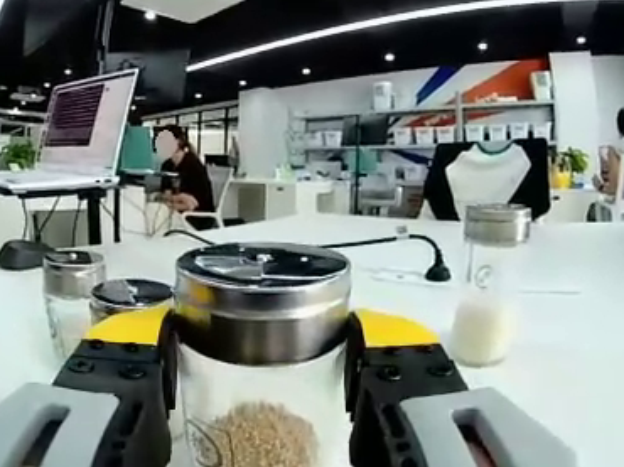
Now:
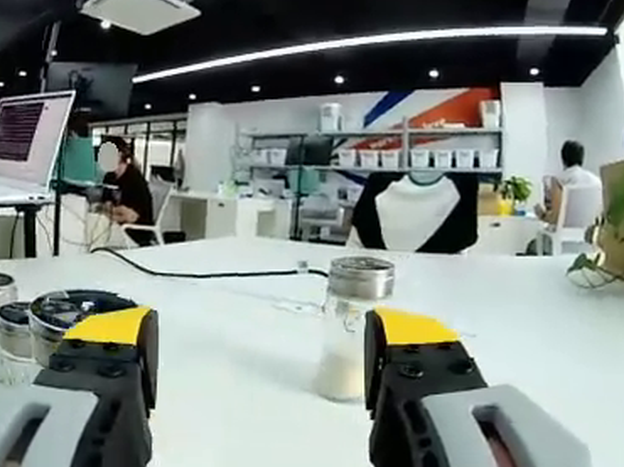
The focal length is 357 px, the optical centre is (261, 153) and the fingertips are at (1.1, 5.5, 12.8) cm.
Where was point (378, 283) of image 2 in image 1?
[518, 224]
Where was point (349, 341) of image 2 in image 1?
[485, 298]
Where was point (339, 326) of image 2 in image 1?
[471, 282]
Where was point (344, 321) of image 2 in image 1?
[476, 275]
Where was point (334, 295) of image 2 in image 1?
[473, 242]
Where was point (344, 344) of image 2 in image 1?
[481, 301]
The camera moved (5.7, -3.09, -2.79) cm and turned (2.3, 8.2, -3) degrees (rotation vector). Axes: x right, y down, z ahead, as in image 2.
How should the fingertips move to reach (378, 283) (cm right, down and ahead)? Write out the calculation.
Match in image 1: (518, 224)
Lens distortion: too large to triangulate
Depth by eye ≈ 24.4 cm
Right of the camera ≈ 8.8 cm
Down from the camera ≈ 9.8 cm
Offset = (right, down, depth) - fingertips = (8.8, 9.8, 24.4) - (1.1, 5.5, 12.8) = (7.7, 4.3, 11.6) cm
If I closed now, would that point be between the fingertips? no
